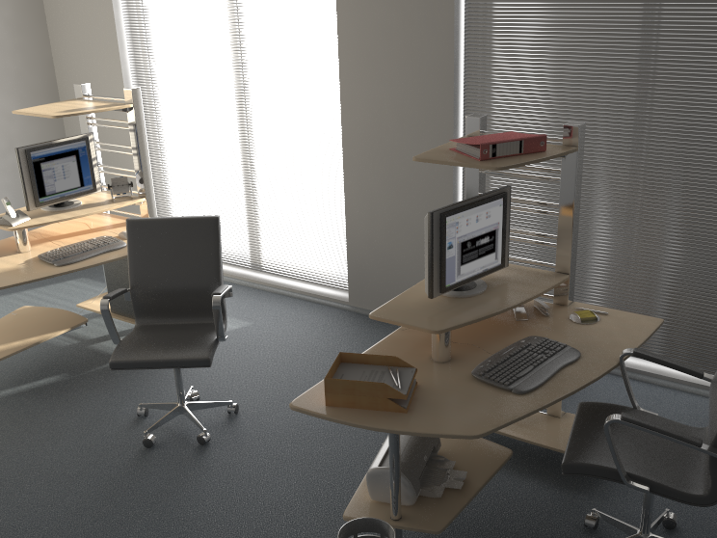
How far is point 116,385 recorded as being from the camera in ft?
16.2

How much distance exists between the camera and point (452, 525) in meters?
3.62

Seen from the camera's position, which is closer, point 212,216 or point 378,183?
point 212,216

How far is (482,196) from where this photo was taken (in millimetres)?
3643

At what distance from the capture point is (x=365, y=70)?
5209mm

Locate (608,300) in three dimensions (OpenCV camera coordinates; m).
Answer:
(1.41, 0.18, 4.84)

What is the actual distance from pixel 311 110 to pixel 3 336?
2367mm

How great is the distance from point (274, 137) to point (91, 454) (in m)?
2.56

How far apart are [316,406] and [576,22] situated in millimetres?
2553

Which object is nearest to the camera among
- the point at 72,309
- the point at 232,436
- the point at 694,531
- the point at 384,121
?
the point at 694,531

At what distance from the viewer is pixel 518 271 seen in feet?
13.0

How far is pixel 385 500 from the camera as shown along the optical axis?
332cm

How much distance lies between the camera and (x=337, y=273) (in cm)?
595

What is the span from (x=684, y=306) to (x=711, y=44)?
135 centimetres

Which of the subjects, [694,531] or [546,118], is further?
[546,118]

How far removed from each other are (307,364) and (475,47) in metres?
2.06

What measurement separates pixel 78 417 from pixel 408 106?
2.59m

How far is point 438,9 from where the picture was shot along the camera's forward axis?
4.82m

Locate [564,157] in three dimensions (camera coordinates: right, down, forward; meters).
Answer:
(0.89, -0.48, 3.74)

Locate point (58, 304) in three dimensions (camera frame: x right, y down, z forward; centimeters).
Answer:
(-217, 25, 615)

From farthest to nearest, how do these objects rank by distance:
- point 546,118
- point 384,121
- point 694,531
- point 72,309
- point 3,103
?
1. point 3,103
2. point 72,309
3. point 384,121
4. point 546,118
5. point 694,531

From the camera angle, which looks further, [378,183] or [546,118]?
[378,183]

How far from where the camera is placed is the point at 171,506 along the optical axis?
3.82 m
